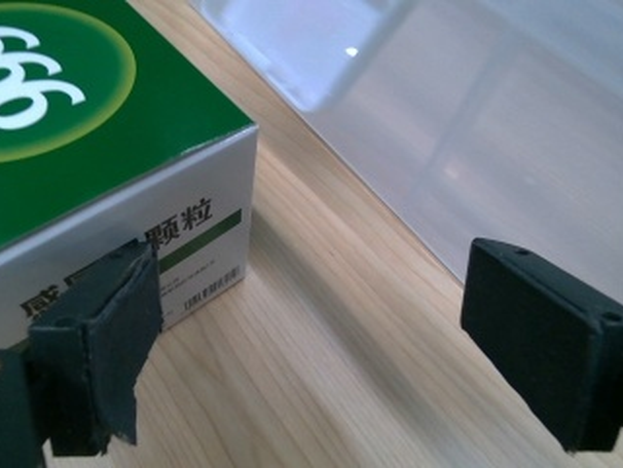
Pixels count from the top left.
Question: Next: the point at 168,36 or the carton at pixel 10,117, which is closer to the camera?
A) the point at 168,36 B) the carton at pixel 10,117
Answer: B)

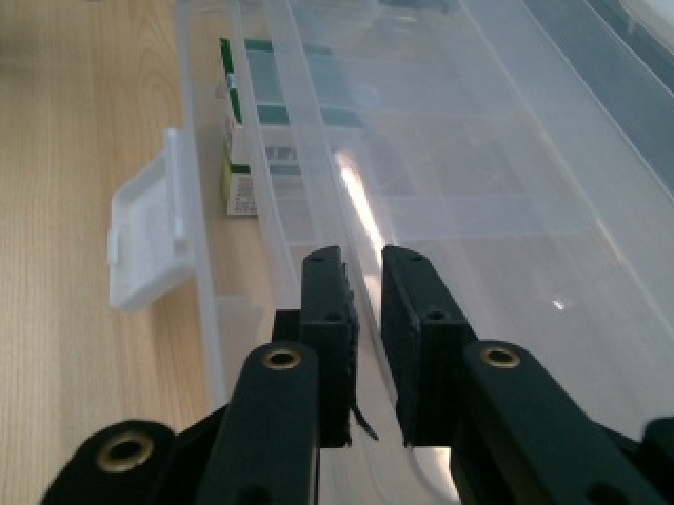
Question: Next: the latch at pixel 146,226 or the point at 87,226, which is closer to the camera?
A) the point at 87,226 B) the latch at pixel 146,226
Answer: B)

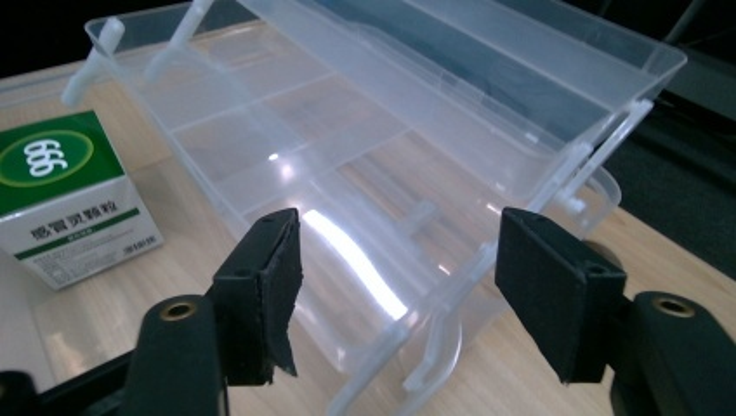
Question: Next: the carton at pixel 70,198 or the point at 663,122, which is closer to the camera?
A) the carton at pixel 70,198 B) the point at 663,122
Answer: A)

